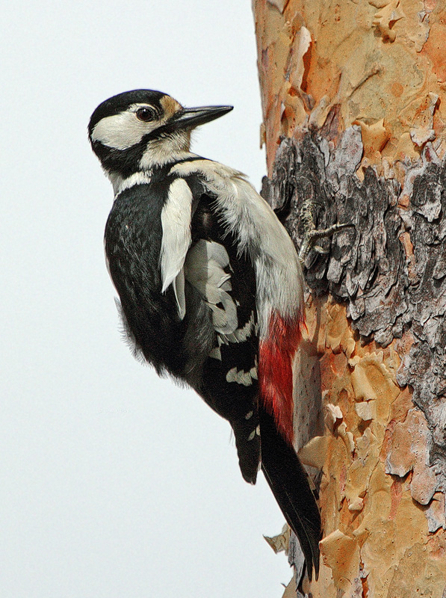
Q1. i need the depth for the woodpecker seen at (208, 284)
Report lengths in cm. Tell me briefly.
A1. Looks like 39.5 cm.

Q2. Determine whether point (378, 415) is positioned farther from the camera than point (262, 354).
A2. No.

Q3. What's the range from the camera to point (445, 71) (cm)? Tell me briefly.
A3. Roughly 35.6 cm from the viewpoint.

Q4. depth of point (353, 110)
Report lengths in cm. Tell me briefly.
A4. 37.7 cm, roughly.

